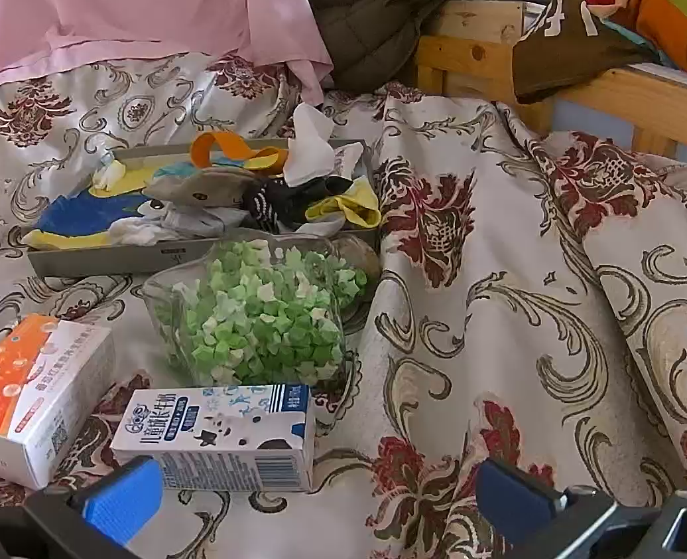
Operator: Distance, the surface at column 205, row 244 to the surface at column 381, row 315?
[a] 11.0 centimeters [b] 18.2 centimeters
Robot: b
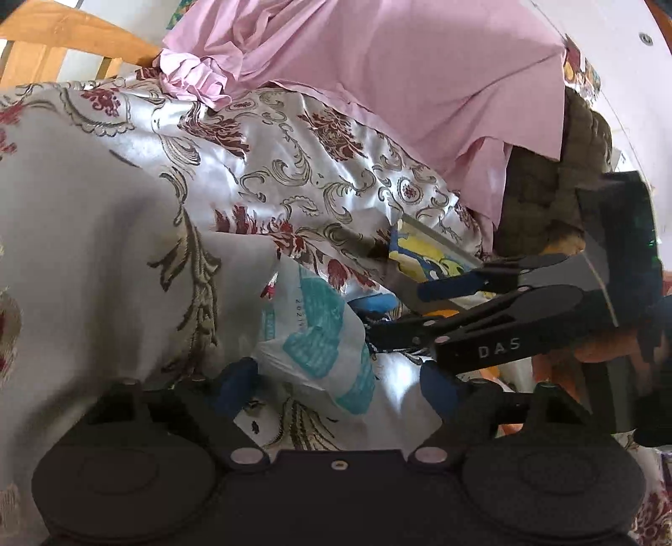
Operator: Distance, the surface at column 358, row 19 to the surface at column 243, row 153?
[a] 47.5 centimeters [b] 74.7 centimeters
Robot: b
